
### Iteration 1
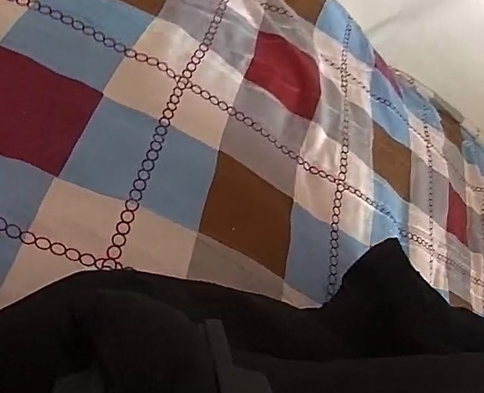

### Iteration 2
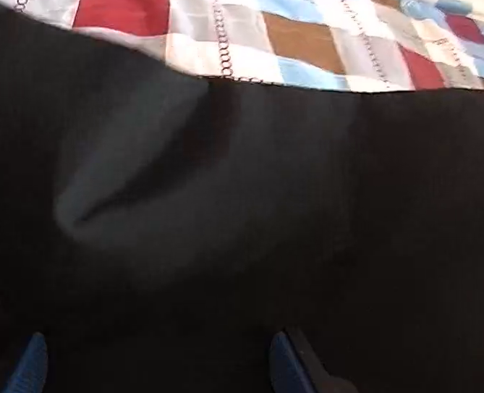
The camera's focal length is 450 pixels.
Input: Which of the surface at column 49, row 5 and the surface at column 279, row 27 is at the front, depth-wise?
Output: The surface at column 49, row 5
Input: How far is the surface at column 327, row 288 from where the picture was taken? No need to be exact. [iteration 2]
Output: 13cm
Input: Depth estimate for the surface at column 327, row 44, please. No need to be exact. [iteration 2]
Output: 37cm
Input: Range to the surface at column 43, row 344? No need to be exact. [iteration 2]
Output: 10cm
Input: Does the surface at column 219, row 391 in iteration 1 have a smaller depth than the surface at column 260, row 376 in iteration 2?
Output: Yes
